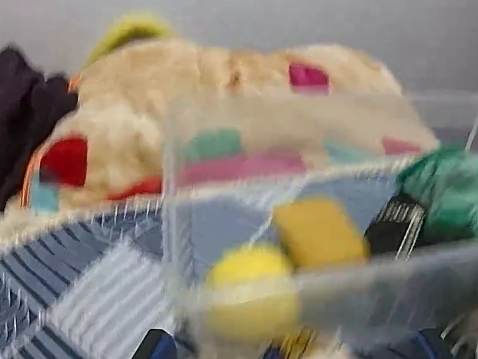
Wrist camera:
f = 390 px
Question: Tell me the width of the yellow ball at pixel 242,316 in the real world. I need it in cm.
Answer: 2.6

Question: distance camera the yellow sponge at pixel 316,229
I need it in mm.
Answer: 204

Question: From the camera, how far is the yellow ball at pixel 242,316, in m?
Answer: 0.140

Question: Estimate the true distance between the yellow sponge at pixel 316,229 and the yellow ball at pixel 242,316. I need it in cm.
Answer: 7.8

